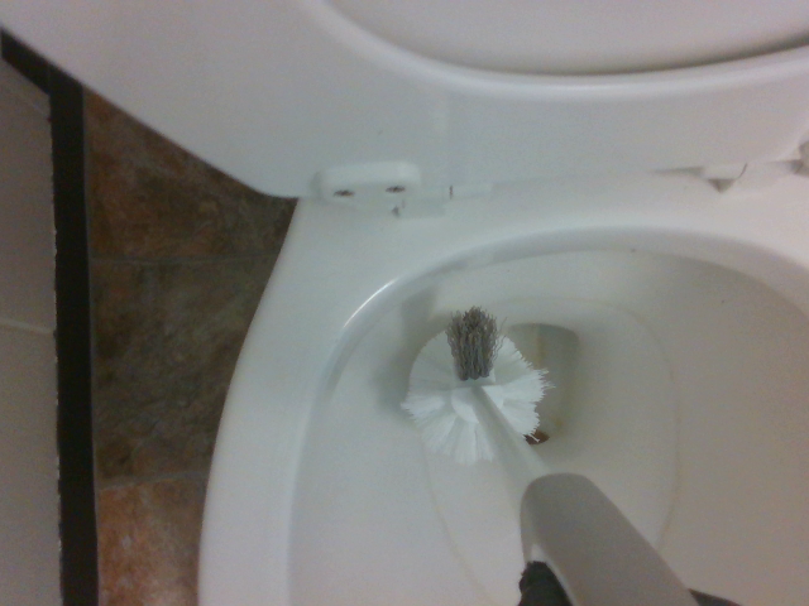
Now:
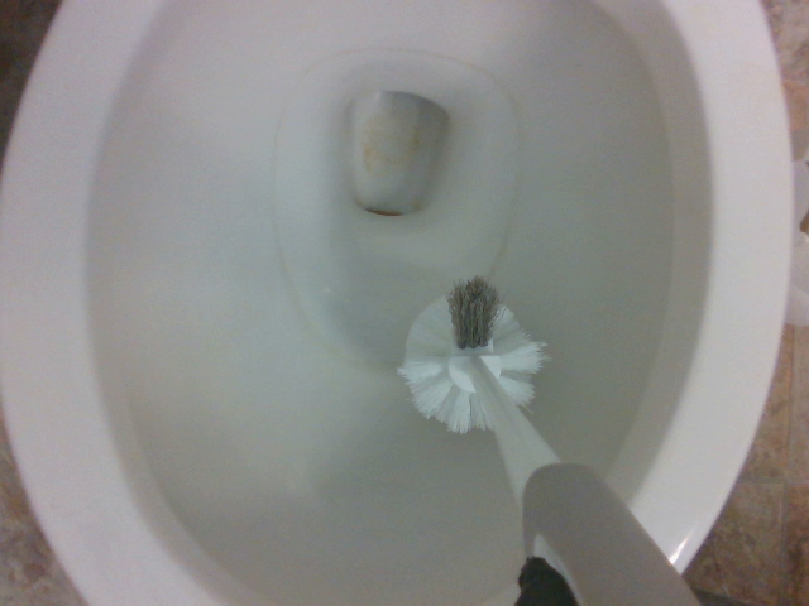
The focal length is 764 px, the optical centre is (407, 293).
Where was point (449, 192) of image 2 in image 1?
[585, 400]
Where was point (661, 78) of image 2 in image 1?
out of view
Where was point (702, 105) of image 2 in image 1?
out of view
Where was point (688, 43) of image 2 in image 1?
out of view
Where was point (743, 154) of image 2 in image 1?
out of view
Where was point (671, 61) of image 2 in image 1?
out of view
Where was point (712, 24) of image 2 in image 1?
out of view
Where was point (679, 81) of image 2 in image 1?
out of view
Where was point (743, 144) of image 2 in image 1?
out of view
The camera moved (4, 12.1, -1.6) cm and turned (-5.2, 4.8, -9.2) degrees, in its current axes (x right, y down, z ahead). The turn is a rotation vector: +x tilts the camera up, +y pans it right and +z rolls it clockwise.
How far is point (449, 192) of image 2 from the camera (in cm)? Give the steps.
Same point in image 1: (585, 400)
Lens distortion: small
Without the rotation = (585, 400) rotated by (5.2, -4.8, 9.2) degrees = (504, 350)
Disparity in y = 350 - 192 = 158 px
Pixels from centre = 350 - 293 = 57 px
Depth = (focal length · move down - pixels from centre · move ahead) / disparity = (764 · 12.1 - 57 · (-1.6)) / 158 = (9244.4 - (-91.2)) / 158 = 9335.6 / 158 = 59.1 cm
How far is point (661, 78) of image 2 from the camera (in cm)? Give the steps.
Same point in image 1: out of view, so can't triangulate
Depth by eye ≈ 40.2 cm
